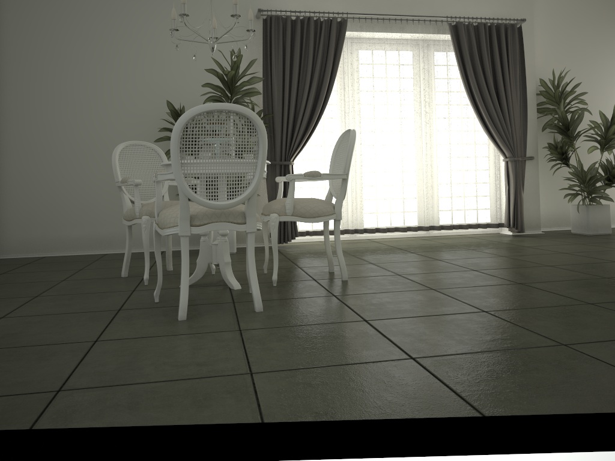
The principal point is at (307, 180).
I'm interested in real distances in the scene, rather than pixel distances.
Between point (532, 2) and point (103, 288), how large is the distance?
6115mm

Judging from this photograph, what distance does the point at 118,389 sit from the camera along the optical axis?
170 centimetres

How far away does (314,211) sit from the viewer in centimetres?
355

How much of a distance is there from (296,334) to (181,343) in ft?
1.59

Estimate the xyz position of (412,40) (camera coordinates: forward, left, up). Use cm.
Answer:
(637, -127, 168)

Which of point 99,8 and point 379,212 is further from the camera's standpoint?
point 379,212

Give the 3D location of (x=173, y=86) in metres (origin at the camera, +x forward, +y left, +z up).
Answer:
(5.92, 1.50, 1.05)

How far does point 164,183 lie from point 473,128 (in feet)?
12.9

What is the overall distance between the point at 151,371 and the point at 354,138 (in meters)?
2.22

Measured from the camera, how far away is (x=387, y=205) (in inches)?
246

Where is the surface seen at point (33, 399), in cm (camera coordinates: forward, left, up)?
(163, 84, -67)

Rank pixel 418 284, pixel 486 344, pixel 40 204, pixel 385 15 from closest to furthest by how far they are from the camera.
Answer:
pixel 486 344 < pixel 418 284 < pixel 40 204 < pixel 385 15

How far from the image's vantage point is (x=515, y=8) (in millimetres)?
6733

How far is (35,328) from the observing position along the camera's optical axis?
2530mm

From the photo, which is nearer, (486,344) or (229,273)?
(486,344)

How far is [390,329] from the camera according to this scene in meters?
2.32

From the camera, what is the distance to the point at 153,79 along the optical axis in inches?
232

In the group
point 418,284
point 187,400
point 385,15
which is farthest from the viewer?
point 385,15

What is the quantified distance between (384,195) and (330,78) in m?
1.51

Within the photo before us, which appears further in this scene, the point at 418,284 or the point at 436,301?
the point at 418,284

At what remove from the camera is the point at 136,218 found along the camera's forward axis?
3754 millimetres

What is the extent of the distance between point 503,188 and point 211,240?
409 cm

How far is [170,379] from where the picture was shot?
1773mm
